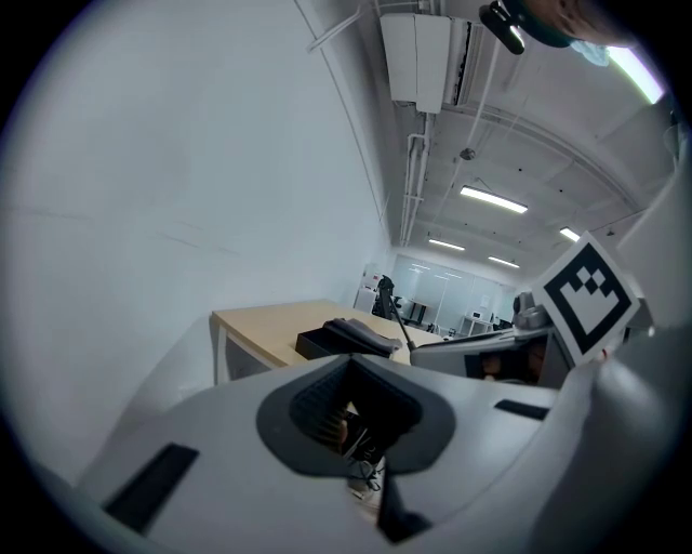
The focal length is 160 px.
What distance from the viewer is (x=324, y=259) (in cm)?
121.5

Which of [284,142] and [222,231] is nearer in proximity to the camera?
[222,231]

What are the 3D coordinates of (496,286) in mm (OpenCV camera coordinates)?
(4575, 258, 3933)

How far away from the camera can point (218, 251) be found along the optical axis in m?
0.470

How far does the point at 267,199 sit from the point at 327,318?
0.640 metres

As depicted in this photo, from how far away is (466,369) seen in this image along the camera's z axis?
0.345 ft

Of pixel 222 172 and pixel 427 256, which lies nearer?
pixel 222 172

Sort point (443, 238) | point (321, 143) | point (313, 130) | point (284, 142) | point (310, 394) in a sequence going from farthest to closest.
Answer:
point (443, 238) → point (321, 143) → point (313, 130) → point (284, 142) → point (310, 394)

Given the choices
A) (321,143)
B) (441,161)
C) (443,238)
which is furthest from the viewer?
(443,238)

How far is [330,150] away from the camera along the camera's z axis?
2.881 feet

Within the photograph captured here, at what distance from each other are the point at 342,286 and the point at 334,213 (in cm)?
79.8

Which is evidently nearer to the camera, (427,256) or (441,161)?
(441,161)

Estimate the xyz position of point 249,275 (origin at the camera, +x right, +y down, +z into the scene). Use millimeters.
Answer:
(-404, -10, 619)

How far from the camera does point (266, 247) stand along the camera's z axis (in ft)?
2.204

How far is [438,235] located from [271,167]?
488.2 cm

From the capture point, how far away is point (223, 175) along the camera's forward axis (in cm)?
39.7

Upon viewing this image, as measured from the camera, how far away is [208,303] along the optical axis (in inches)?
18.36

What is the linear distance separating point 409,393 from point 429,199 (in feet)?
14.234

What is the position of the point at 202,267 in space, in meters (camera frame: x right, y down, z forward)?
(-0.464, -0.032, 0.425)

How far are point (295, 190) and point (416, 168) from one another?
2.167m

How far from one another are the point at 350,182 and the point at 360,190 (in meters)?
0.278

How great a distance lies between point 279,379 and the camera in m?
0.072

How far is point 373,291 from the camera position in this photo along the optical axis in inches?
95.62
